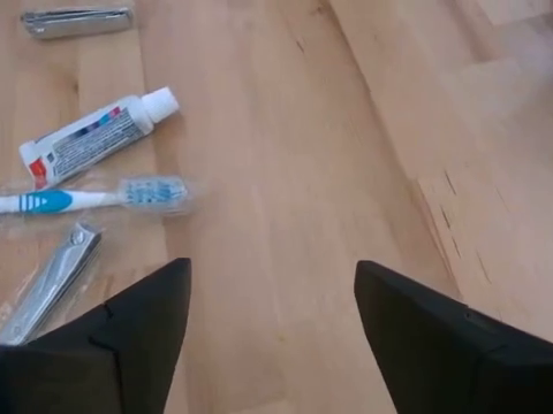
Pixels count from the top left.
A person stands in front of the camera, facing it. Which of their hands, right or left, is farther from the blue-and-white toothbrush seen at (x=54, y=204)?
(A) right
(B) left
B

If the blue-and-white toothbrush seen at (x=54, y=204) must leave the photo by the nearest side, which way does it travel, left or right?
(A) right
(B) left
B

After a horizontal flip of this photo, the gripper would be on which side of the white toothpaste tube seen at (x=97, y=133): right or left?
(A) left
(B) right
A

